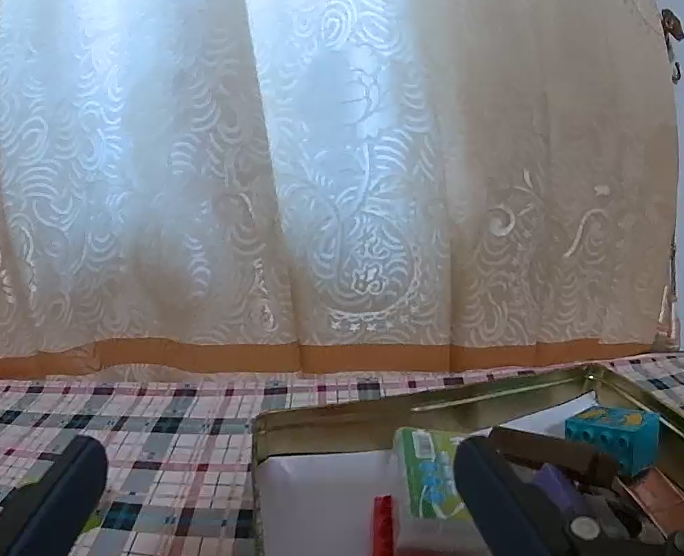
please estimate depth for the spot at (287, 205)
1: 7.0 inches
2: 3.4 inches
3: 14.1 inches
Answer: 3
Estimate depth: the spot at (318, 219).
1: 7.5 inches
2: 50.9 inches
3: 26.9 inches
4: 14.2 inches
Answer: 4
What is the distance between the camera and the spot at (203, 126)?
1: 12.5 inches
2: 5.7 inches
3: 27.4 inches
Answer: 1
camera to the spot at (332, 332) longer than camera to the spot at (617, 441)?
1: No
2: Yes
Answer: 2
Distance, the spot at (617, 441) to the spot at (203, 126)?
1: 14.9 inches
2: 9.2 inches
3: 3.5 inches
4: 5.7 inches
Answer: 1
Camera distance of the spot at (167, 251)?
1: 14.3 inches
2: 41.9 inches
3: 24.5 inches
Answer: 1
